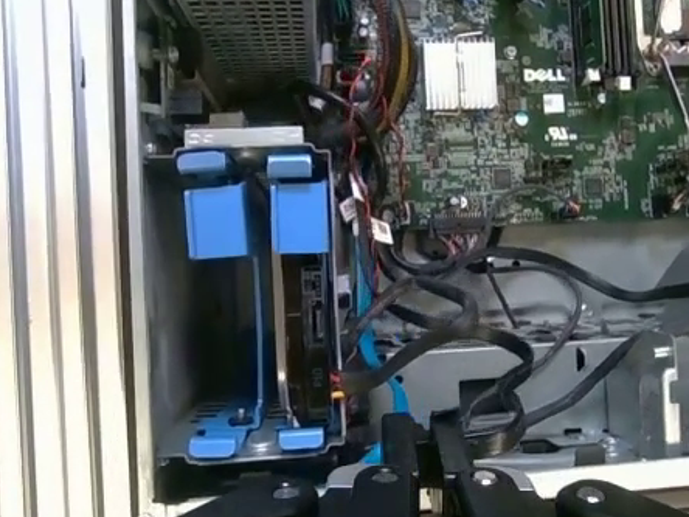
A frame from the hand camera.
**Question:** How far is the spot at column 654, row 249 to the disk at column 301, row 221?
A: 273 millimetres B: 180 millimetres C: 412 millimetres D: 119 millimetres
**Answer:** A

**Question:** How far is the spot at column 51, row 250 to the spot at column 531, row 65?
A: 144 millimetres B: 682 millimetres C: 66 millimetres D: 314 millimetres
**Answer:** D

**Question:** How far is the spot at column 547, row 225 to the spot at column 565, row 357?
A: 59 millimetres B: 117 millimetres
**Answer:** B

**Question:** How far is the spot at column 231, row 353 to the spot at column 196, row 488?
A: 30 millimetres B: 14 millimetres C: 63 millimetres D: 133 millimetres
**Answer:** D

